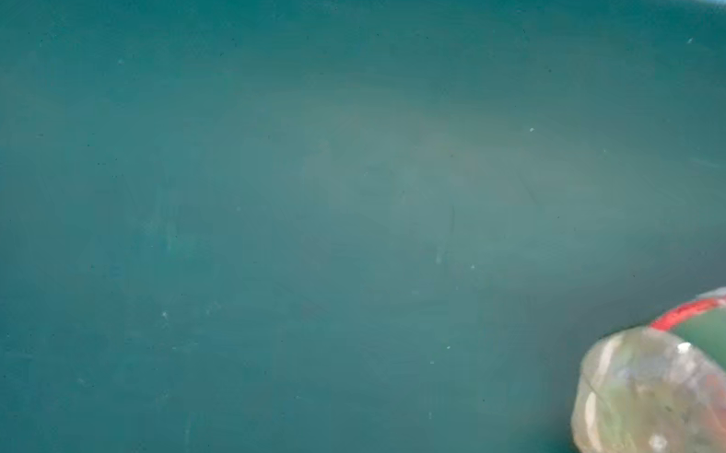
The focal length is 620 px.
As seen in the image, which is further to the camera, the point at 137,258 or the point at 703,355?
the point at 137,258

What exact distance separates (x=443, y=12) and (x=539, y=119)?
0.080 meters

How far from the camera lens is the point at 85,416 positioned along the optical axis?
0.167 m

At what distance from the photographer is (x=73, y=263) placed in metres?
0.201

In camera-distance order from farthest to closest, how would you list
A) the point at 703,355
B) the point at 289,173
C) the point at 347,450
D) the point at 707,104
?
the point at 707,104
the point at 289,173
the point at 347,450
the point at 703,355

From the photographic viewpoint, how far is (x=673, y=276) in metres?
0.246

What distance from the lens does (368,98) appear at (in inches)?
11.27

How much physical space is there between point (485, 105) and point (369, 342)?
0.445ft

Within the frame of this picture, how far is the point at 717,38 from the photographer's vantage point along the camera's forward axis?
364mm

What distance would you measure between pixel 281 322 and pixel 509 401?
0.254 ft

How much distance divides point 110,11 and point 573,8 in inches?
9.14

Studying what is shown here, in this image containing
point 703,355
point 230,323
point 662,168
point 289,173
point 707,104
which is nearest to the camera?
point 703,355

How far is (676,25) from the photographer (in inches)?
14.44

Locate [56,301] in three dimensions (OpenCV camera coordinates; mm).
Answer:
(-100, 23, 191)

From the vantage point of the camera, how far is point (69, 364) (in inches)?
6.96

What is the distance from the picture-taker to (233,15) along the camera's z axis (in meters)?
0.311

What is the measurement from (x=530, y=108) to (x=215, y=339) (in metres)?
0.180

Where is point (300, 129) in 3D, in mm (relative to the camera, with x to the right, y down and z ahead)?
(-27, -34, 266)

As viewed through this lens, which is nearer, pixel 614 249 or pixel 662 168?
pixel 614 249

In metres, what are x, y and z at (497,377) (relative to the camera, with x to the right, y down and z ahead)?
(0.043, 0.048, 0.202)

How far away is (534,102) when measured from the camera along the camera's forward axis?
30.4cm

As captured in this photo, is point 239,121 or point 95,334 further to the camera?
point 239,121

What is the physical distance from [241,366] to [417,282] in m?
0.071
